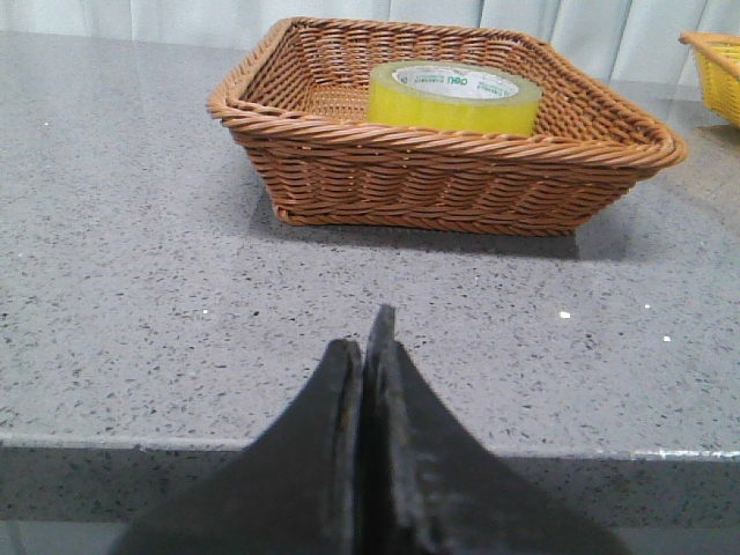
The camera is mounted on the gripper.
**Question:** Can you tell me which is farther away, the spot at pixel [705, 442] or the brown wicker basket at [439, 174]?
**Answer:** The brown wicker basket at [439, 174].

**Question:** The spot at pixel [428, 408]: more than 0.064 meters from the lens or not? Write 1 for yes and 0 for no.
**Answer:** 1

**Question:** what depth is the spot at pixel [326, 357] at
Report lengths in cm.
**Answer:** 11.1 centimeters.

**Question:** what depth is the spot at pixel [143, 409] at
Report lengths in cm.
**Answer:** 19.0 centimeters.

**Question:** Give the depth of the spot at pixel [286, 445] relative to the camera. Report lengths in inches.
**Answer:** 2.9 inches.

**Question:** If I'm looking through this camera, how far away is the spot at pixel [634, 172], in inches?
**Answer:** 10.9 inches.

